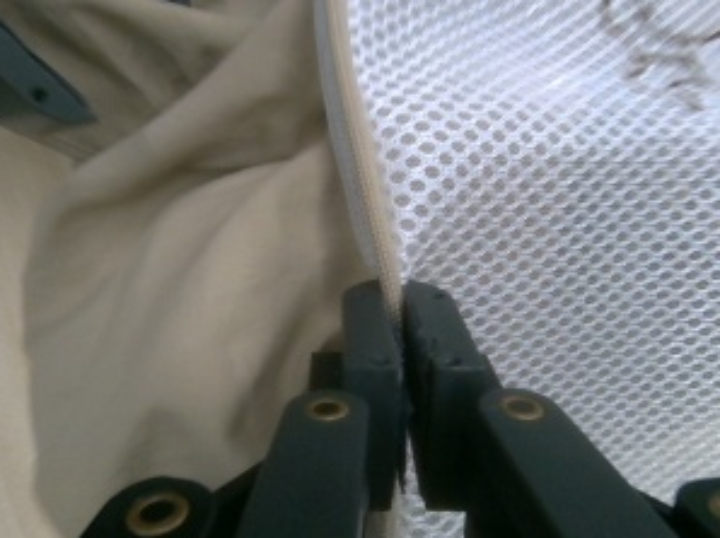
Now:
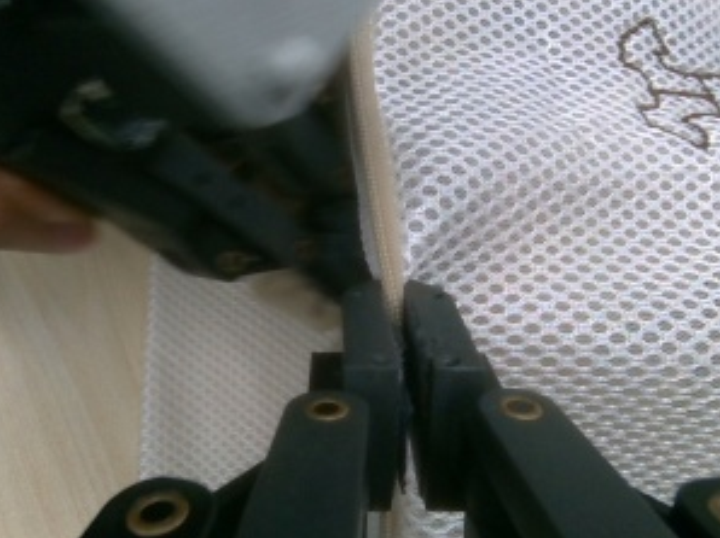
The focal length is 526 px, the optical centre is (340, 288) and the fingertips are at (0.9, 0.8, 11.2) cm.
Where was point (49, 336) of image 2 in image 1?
out of view
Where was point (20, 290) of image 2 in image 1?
out of view
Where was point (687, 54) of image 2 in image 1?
[671, 15]
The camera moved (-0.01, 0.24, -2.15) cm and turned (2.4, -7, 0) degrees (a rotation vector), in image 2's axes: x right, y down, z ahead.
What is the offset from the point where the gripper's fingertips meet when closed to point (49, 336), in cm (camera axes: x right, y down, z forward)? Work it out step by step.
Same point in image 1: out of view, so can't triangulate
Depth: about 20.9 cm
Right of the camera = (x - centre x) * depth / focal length = (49 - 340) * 20.9 / 526 = -11.6 cm
Down from the camera = (y - centre y) * depth / focal length = (336 - 288) * 20.9 / 526 = 1.9 cm
Offset = (right, down, depth) - fingertips = (-11.6, 1.9, 20.9) - (0.9, 0.8, 11.2) = (-12.5, 1.1, 9.7) cm
Is that point where the fingertips would close? no
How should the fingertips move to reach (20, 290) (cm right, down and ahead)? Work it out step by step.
Same point in image 1: out of view, so can't triangulate
Depth: about 21.3 cm
Right of the camera = (x - centre x) * depth / focal length = (20 - 340) * 21.3 / 526 = -13.0 cm
Down from the camera = (y - centre y) * depth / focal length = (290 - 288) * 21.3 / 526 = 0.1 cm
Offset = (right, down, depth) - fingertips = (-13.0, 0.1, 21.3) - (0.9, 0.8, 11.2) = (-13.9, -0.7, 10.1) cm
Is that point where the fingertips would close? no
